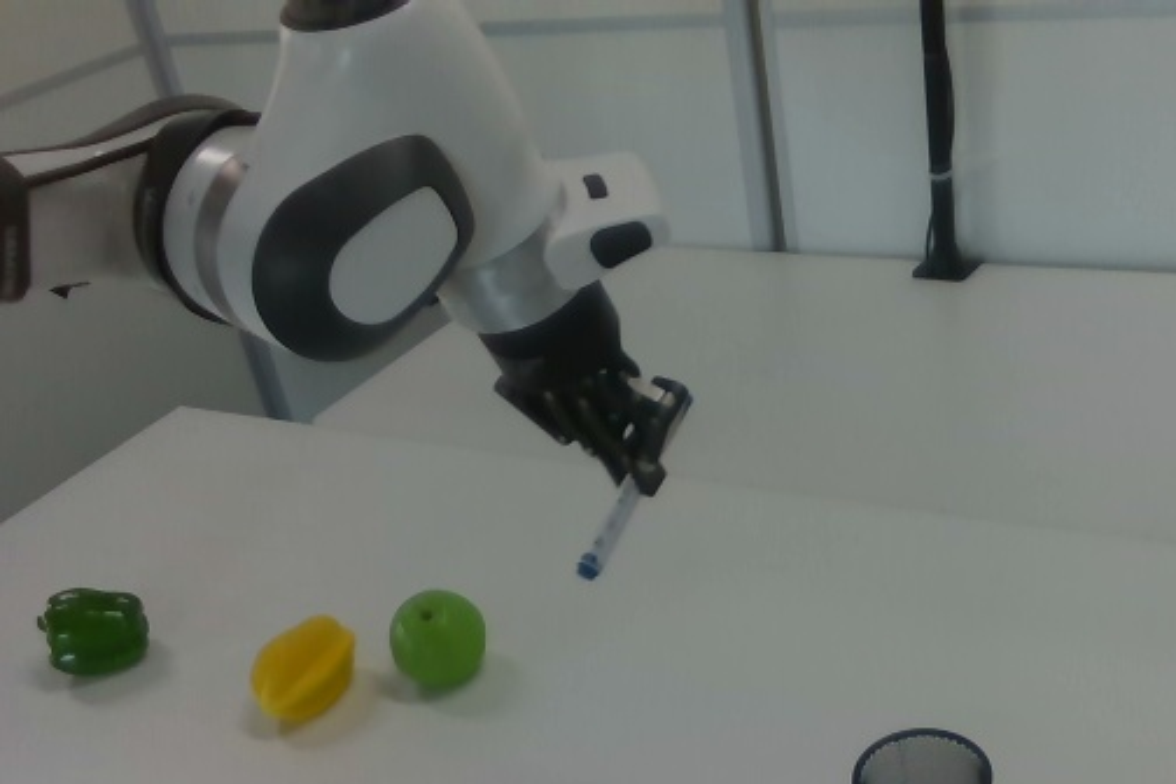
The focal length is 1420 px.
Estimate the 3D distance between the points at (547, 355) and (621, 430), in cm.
9.1
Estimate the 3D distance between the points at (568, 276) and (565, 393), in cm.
11.4
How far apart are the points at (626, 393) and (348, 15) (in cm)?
26.0
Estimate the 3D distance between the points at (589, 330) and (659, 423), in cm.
7.0
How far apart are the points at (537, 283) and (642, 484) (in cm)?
19.2
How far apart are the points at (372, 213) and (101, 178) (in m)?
0.14
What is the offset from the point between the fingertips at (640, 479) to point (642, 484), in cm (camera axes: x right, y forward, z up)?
0.3, -2.2, -0.4
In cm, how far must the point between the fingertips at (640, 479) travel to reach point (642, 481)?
2.3
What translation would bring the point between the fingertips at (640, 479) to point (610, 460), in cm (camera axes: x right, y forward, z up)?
-1.8, -1.7, 1.1
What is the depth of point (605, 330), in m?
0.79
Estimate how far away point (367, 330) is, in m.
0.65
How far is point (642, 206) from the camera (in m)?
0.73
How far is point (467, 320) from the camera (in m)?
0.75
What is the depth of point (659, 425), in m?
0.81
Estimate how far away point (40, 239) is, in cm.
64.0
